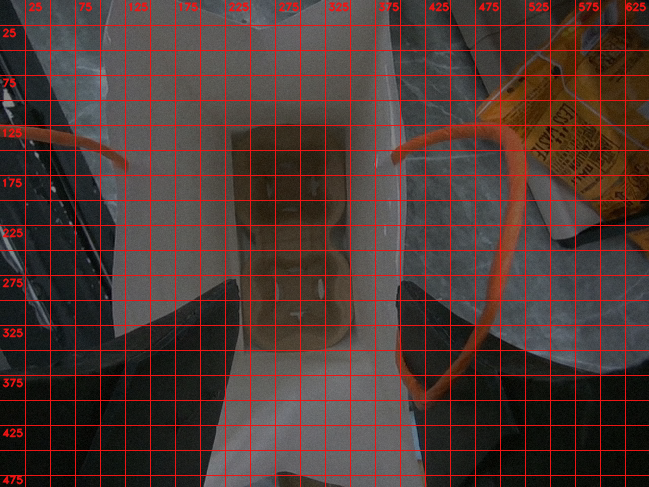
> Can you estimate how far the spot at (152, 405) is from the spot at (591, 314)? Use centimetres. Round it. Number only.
50
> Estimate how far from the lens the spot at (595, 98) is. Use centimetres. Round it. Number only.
39
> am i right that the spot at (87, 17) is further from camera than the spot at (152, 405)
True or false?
true
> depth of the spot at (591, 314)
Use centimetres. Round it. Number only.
45
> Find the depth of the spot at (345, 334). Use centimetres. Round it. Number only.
39
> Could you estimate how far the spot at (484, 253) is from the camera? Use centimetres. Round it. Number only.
44
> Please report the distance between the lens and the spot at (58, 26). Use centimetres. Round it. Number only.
40
